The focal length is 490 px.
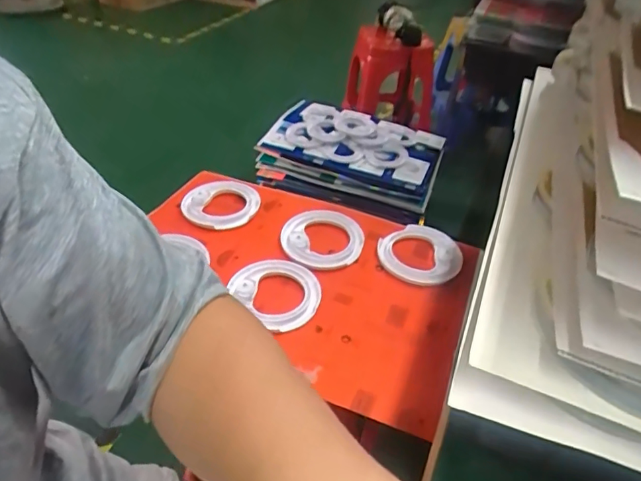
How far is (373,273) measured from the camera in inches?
29.91

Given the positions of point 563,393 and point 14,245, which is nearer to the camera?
point 14,245

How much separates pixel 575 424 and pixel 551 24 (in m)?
0.679

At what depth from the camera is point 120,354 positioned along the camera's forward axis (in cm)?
27.5

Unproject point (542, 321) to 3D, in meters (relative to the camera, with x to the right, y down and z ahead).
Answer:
(0.134, 0.049, 0.293)

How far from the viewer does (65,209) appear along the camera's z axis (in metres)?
0.235

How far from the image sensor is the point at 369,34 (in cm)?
172.6

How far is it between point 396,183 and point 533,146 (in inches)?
37.84

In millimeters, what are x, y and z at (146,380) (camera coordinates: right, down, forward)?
(-103, 83, 291)

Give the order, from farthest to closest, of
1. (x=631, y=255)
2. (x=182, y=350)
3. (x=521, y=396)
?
1. (x=182, y=350)
2. (x=521, y=396)
3. (x=631, y=255)

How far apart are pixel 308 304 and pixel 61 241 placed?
46.4 centimetres

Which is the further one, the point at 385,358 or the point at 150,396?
the point at 385,358

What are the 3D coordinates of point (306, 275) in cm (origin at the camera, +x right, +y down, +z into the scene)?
(-2.0, 5.2, 72.3)

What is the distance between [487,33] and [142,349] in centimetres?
73.8

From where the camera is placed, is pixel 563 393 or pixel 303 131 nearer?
pixel 563 393

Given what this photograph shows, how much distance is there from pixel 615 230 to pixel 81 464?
1.482ft

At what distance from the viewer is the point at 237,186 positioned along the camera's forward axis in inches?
33.93

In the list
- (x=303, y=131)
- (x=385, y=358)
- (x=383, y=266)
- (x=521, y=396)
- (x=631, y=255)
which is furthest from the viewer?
(x=303, y=131)

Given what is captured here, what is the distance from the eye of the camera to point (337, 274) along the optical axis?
751 mm

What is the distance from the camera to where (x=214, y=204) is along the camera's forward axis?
0.870m

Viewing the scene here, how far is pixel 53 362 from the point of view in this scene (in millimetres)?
258

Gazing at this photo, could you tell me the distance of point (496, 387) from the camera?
269 millimetres

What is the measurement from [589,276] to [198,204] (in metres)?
0.684
